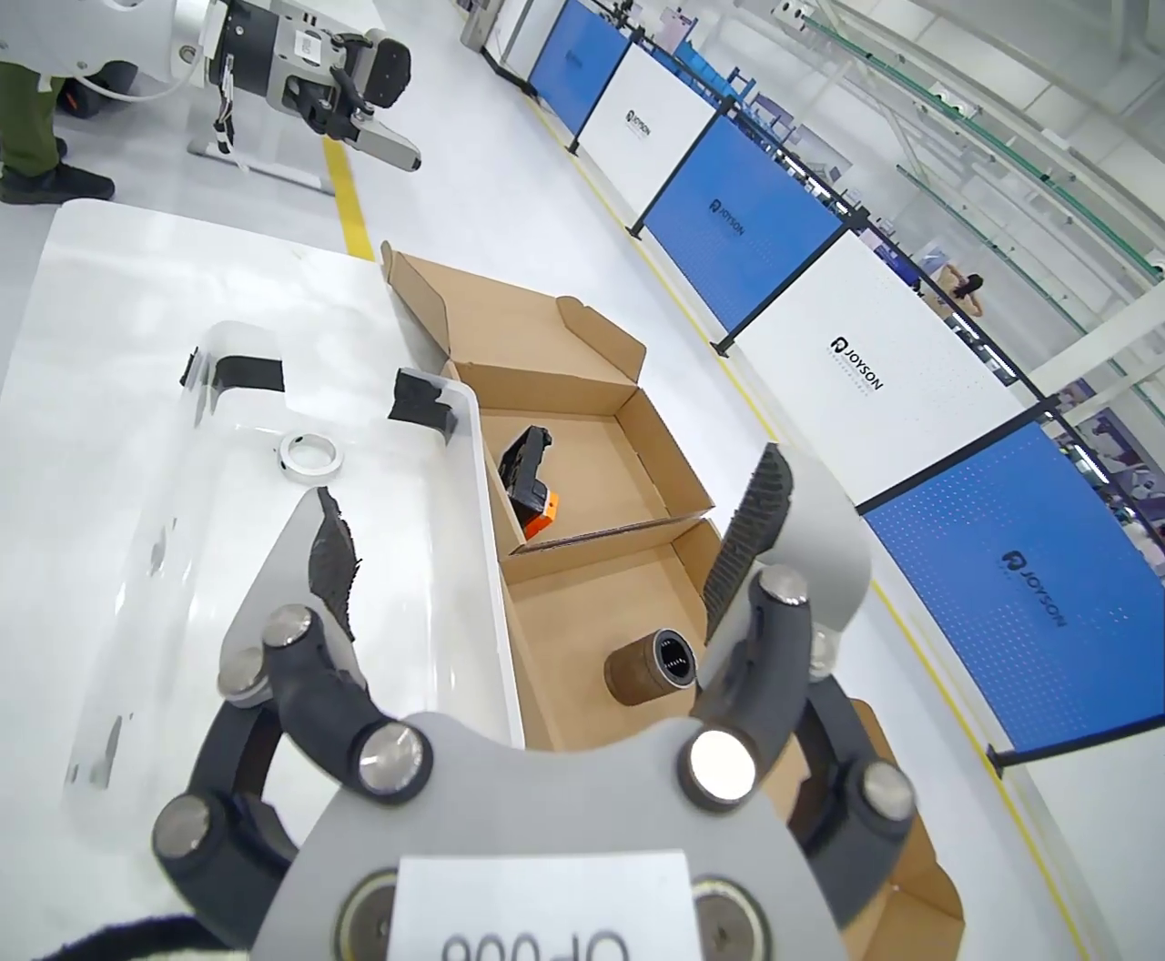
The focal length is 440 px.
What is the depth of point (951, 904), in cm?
34.9
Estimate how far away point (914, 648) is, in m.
2.130
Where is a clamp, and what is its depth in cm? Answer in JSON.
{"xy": [530, 479], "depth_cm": 41.6}
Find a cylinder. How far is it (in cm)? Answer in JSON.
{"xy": [650, 663], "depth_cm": 36.6}
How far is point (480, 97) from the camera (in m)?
3.464
